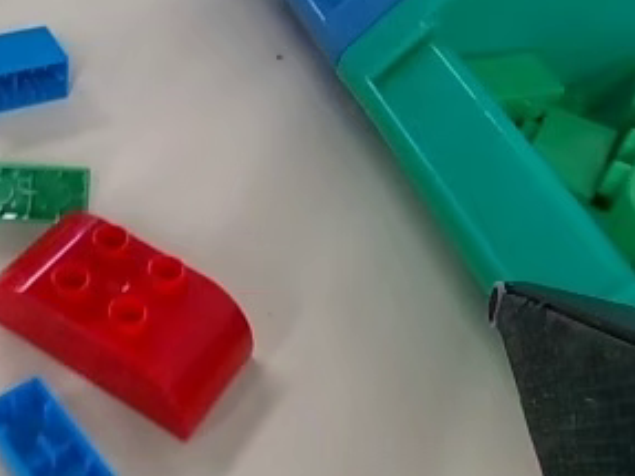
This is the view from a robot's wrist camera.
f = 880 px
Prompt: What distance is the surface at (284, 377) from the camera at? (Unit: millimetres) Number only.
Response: 212

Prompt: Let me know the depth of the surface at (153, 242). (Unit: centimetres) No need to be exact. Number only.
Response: 24

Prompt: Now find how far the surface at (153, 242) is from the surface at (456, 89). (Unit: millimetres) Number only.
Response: 89

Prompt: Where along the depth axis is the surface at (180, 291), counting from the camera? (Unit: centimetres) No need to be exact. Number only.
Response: 21

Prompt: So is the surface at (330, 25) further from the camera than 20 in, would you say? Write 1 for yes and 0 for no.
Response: 0

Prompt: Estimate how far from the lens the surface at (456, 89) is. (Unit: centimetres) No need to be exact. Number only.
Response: 24

